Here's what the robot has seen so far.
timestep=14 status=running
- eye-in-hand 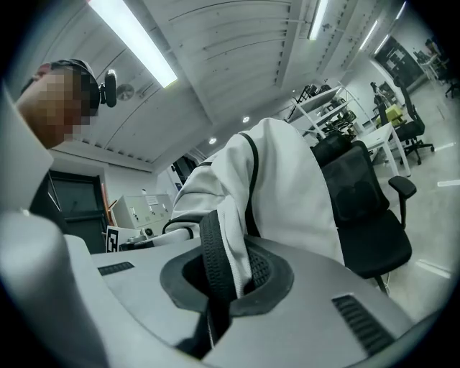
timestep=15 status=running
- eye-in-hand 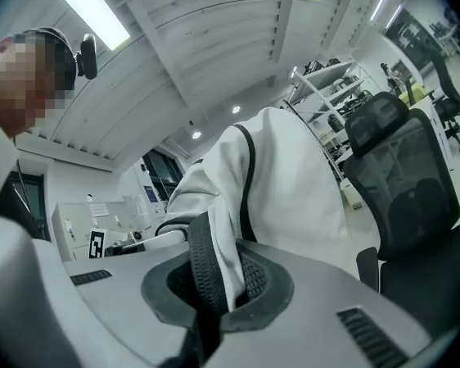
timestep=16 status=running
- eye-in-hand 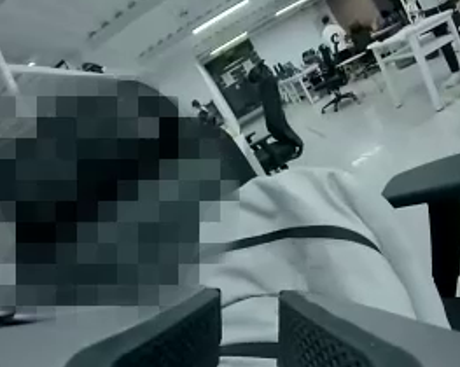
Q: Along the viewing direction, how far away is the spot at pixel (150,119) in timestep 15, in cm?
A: About 173 cm
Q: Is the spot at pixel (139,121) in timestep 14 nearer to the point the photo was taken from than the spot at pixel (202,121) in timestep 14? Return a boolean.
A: True
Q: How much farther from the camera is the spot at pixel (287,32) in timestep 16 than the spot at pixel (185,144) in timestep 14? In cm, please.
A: 236 cm
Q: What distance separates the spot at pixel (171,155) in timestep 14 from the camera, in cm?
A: About 245 cm
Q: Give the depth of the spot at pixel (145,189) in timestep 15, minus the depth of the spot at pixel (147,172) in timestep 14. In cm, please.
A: 42 cm
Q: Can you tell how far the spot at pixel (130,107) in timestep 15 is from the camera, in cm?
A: About 130 cm
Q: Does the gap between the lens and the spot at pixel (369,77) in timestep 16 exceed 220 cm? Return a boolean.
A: True
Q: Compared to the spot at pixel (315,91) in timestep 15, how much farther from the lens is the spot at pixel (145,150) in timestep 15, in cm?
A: About 82 cm
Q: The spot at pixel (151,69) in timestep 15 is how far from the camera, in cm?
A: About 102 cm
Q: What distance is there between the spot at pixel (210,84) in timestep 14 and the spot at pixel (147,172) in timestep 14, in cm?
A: About 247 cm
